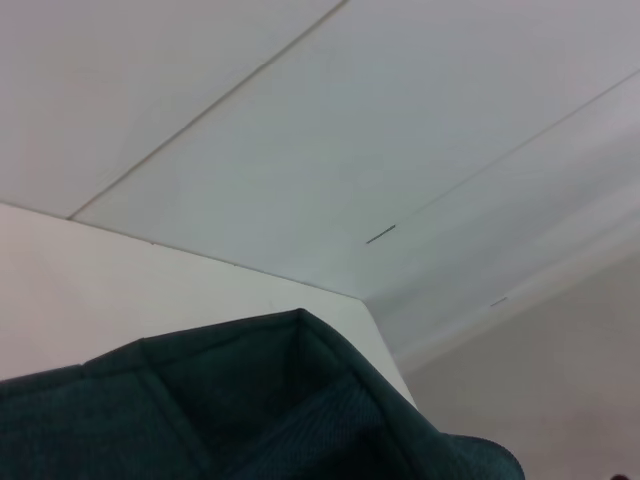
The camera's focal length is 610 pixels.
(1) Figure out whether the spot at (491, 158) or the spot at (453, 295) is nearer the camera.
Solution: the spot at (491, 158)
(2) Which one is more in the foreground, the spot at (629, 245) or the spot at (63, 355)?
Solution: the spot at (63, 355)
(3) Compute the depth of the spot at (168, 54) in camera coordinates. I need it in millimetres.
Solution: approximately 367 mm
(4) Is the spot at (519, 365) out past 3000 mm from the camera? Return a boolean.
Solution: false
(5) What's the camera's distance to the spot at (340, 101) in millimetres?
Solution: approximately 469 mm
